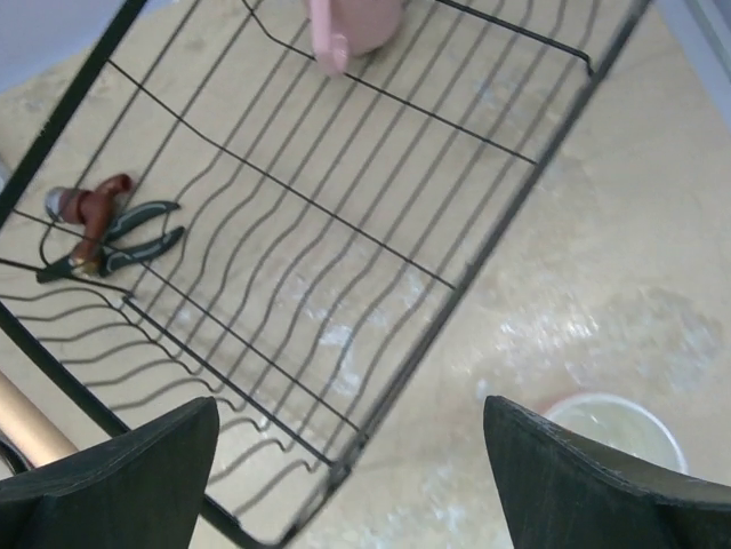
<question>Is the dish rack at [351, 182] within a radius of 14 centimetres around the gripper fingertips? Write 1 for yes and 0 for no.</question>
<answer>0</answer>
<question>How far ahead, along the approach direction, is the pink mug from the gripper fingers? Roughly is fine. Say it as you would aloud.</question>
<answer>thirty-five centimetres</answer>
